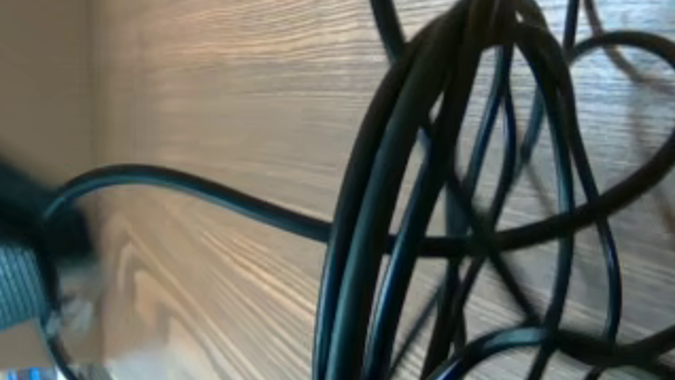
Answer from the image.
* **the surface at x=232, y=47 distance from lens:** 474 mm
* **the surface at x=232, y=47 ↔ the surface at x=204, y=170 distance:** 110 mm
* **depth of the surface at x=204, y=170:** 539 mm
